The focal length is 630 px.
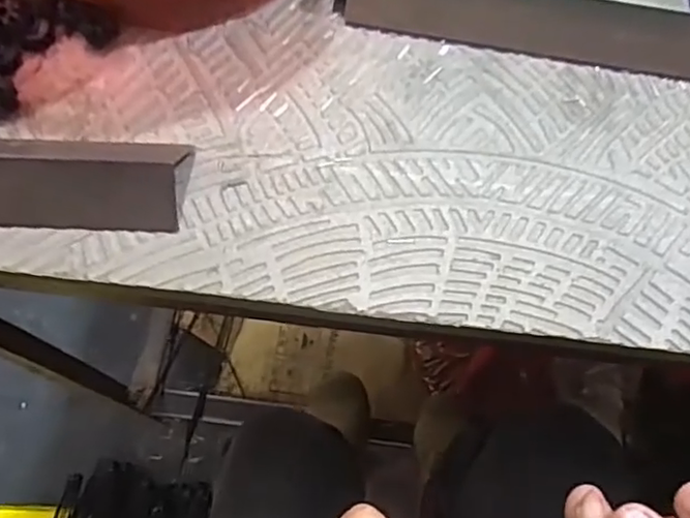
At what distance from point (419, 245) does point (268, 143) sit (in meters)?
0.10

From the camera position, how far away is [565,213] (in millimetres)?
323

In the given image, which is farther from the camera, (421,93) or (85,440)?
(85,440)

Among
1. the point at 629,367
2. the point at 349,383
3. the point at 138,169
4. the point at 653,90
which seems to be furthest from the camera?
the point at 629,367

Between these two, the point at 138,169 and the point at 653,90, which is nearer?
the point at 138,169

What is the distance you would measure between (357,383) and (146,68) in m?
0.62

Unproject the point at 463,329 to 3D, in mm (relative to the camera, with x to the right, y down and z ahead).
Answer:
(58, 34, 301)

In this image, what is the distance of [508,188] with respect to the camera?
330 mm

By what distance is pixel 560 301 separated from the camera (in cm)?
30.3

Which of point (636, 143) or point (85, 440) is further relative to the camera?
point (85, 440)

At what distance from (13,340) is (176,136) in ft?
1.50

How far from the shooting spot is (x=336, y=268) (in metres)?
0.31

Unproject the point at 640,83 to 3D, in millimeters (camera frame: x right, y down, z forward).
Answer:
(172, -102, 358)

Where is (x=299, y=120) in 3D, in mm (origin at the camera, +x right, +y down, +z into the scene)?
(-24, -76, 351)

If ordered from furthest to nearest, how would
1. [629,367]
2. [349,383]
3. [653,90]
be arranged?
[629,367] → [349,383] → [653,90]

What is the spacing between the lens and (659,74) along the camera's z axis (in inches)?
14.25

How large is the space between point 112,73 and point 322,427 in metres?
0.31

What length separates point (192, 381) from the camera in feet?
3.76

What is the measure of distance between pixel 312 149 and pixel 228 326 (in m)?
0.75

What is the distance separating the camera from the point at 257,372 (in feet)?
3.29

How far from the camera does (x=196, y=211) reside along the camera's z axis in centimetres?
32.9

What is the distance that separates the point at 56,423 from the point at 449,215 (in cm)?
101.0

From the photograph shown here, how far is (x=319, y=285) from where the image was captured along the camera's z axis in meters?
0.31
